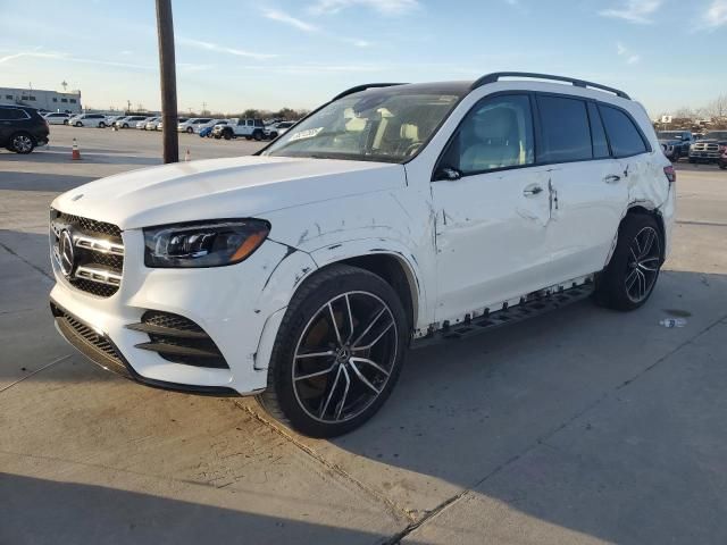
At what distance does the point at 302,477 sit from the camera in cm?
277

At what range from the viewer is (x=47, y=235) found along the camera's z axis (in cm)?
770

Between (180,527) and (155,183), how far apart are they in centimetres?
165

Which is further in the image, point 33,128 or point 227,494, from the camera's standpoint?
point 33,128

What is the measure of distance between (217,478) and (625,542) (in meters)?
1.78

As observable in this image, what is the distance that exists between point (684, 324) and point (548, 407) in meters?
2.27

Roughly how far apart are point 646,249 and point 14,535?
5.05 meters

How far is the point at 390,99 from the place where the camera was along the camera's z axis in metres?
4.11

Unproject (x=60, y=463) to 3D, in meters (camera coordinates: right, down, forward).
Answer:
(-1.45, 0.92, 2.83)

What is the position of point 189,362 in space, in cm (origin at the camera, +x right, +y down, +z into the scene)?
(-79, 41, 270)

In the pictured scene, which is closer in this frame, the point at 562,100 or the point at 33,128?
the point at 562,100

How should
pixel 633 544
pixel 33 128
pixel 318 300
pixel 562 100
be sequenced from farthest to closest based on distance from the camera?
pixel 33 128
pixel 562 100
pixel 318 300
pixel 633 544

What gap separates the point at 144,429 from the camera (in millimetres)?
3150

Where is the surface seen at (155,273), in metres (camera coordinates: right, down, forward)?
(-0.92, 0.00, 2.61)

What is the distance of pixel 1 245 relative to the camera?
706 cm

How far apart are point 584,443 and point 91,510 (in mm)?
2382

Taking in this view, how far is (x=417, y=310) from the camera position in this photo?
3.39 metres

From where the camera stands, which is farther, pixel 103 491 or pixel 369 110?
pixel 369 110

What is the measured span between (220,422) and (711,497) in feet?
7.98

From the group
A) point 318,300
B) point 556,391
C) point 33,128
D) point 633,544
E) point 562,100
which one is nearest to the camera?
point 633,544

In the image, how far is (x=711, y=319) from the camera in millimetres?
5148

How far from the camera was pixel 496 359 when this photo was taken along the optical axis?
4.20 m

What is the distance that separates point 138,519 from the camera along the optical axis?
8.05 feet
